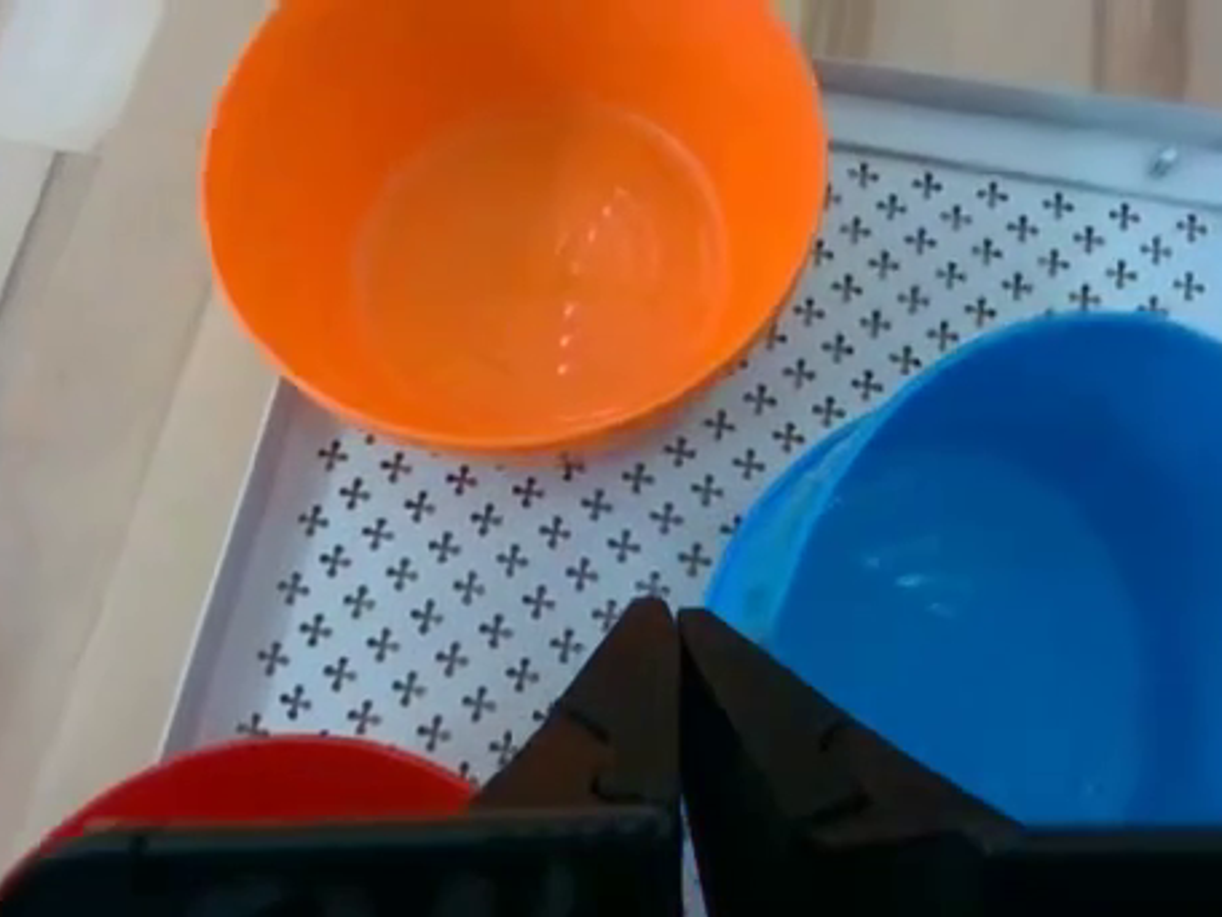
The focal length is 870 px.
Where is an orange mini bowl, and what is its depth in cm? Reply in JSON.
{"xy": [518, 172], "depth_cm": 21.2}
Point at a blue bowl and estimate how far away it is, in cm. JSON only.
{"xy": [1070, 567], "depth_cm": 16.4}
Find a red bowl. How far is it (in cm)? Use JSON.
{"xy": [266, 778], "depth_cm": 14.5}
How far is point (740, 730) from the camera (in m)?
0.074
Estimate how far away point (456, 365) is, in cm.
20.1
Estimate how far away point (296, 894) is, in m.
0.036
